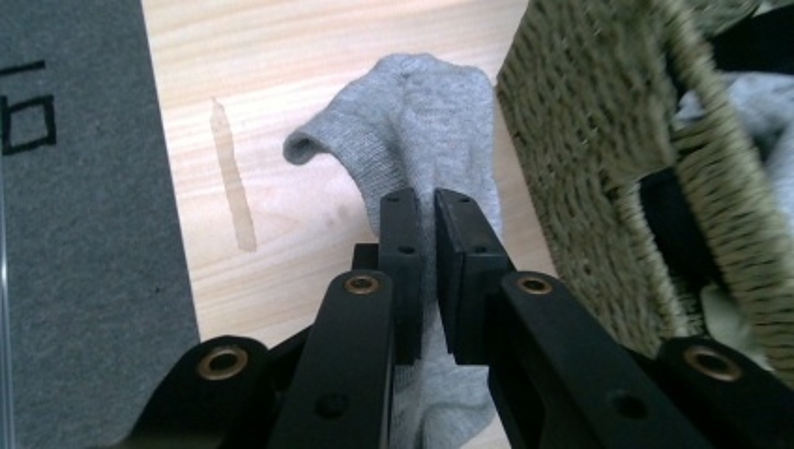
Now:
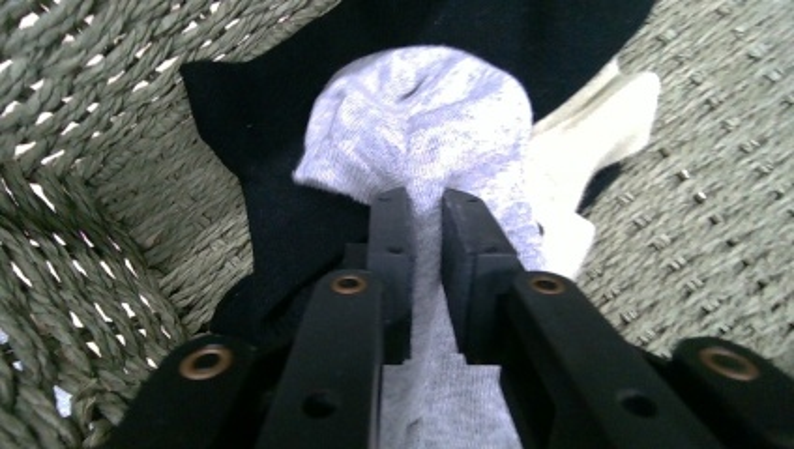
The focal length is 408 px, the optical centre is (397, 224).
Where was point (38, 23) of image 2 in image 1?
out of view
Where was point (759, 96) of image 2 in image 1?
out of view
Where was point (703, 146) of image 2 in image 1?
out of view
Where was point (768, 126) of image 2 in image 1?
out of view
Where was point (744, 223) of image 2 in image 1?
out of view
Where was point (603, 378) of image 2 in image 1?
on the gripper
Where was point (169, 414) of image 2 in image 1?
on the gripper
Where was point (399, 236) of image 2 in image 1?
on the gripper
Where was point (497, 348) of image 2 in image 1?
on the gripper
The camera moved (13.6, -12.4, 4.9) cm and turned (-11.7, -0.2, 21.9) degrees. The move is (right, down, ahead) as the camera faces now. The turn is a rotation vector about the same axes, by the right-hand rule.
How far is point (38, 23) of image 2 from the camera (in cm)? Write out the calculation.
Same point in image 1: out of view, so can't triangulate
Depth ≈ 9.4 cm
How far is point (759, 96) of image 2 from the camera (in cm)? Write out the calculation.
Same point in image 1: out of view, so can't triangulate
Depth ≈ 15.2 cm
